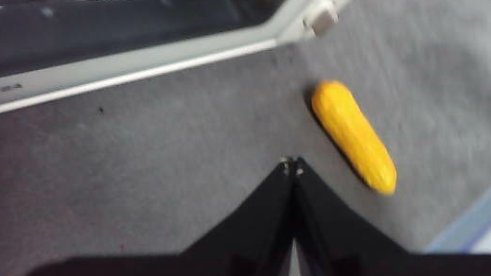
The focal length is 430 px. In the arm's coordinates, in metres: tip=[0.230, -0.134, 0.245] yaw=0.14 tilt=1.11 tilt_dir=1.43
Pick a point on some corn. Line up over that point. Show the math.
Corn: at (355, 137)
Where the gripper would land: below the image
Offset right in the image ≈ 0.185 m
Offset up in the image ≈ 0.182 m
Image right, in the arm's axes = (cos(yaw), sin(yaw)) = (cos(0.14), sin(0.14)) = (0.990, 0.140)
Image up, in the arm's axes = (-sin(yaw), cos(yaw)) = (-0.140, 0.990)
Move = offset right × image right + offset up × image up = 0.185 × (0.990, 0.140) + 0.182 × (-0.140, 0.990) = (0.158, 0.206) m
Target = tip + move = (0.230, -0.134) + (0.158, 0.206) = (0.388, 0.072) m
Length of the move = √(0.158² + 0.206²) = 0.260 m
Lined up to begin with (within 0.02 m)? 0.260 ≥ 0.02, so no
